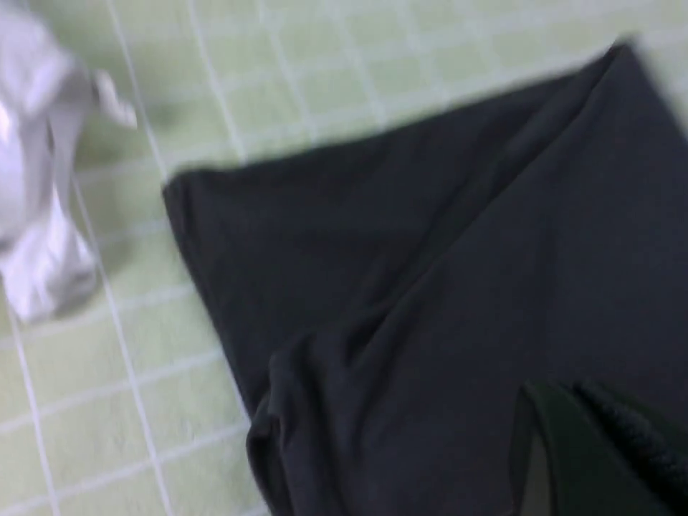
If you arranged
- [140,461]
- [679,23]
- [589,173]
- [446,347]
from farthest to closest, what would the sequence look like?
[679,23] → [589,173] → [446,347] → [140,461]

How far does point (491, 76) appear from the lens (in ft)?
1.537

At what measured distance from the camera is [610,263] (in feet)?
1.392

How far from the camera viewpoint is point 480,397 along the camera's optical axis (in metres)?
0.364

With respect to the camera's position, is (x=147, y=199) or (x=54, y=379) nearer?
(x=54, y=379)

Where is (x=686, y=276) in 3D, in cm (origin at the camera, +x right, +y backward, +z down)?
(22.4, -43.6, 1.3)

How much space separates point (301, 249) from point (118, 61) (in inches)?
6.59

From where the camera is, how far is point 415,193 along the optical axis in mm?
410

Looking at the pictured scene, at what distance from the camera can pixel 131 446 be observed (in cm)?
31.9

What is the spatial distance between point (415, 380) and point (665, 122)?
0.288 metres

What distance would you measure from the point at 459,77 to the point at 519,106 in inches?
1.85

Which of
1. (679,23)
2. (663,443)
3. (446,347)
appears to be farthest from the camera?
(679,23)

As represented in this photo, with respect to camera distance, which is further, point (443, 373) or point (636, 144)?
point (636, 144)

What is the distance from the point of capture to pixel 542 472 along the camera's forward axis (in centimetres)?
9.8

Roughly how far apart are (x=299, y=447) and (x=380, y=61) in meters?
0.267

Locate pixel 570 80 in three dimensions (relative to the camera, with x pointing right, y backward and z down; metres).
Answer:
(0.164, -0.481, -0.129)

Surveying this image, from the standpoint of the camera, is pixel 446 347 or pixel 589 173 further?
pixel 589 173

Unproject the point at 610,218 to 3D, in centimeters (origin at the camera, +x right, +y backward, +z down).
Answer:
(17.7, -43.9, -2.6)

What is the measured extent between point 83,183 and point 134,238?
4.5 centimetres

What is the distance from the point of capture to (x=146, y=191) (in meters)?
0.375

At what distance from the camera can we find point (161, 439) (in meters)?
0.323

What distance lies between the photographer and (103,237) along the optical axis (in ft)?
1.177

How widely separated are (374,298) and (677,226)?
227 millimetres
